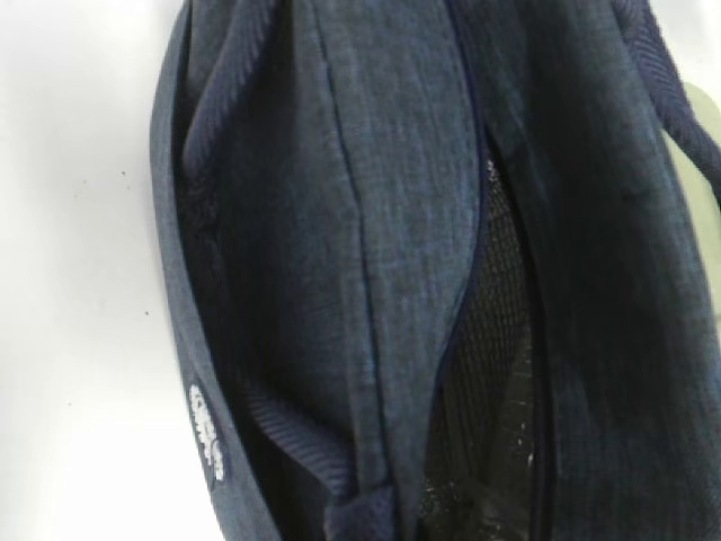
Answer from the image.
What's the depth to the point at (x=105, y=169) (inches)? 11.5
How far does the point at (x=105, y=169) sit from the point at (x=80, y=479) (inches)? 6.1
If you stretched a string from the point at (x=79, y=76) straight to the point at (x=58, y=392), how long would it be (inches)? 6.4
